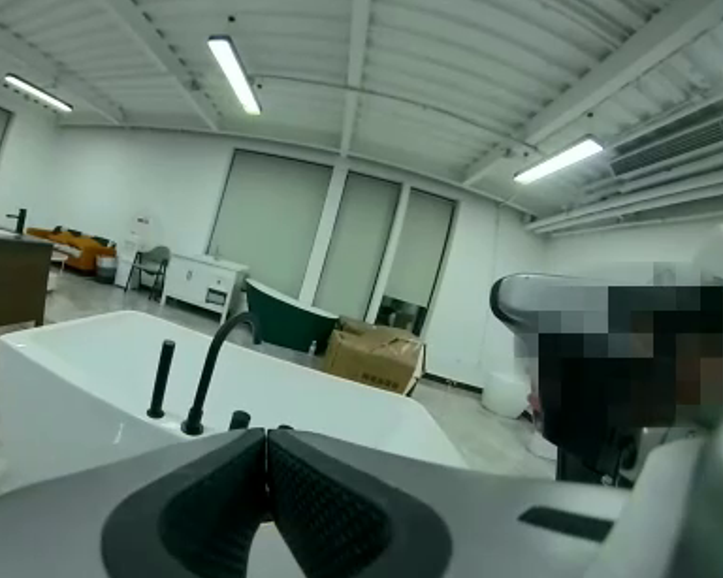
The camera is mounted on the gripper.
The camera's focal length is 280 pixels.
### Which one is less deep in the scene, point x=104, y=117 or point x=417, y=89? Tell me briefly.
Point x=417, y=89 is the nearer one.

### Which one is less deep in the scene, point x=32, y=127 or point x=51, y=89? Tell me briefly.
Point x=51, y=89 is the nearer one.

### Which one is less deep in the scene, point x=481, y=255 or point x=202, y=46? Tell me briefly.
Point x=202, y=46 is the nearer one.

